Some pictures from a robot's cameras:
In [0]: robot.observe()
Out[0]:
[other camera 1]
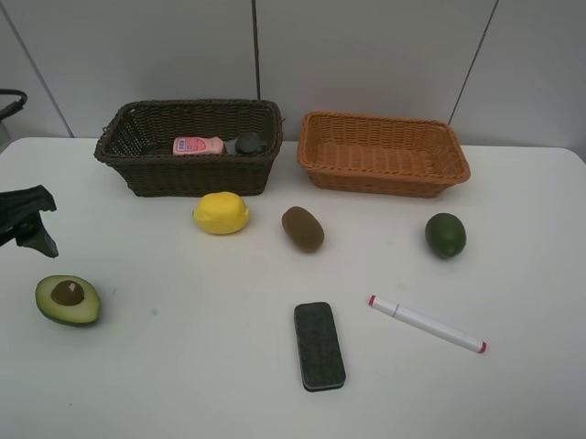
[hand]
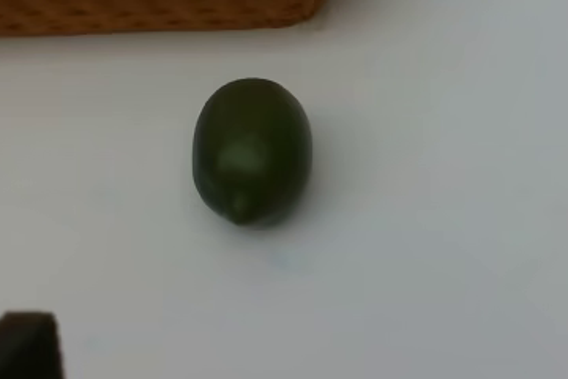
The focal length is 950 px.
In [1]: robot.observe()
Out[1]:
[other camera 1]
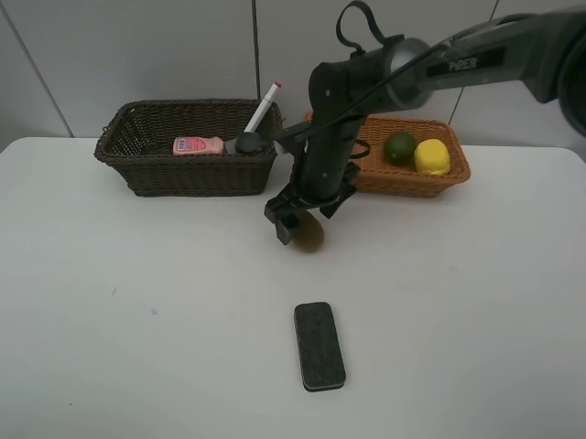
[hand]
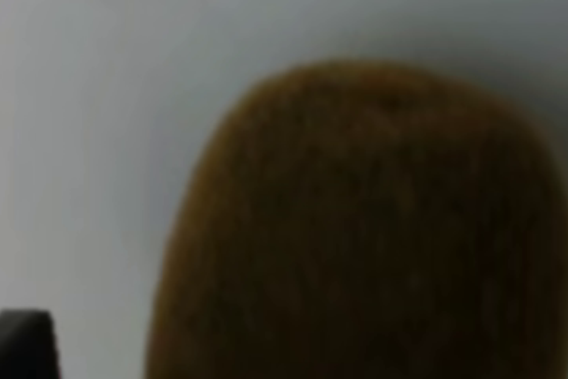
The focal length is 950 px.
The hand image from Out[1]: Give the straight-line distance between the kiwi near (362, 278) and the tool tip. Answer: About 0.011 m.
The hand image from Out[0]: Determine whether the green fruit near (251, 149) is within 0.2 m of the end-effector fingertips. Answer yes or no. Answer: No.
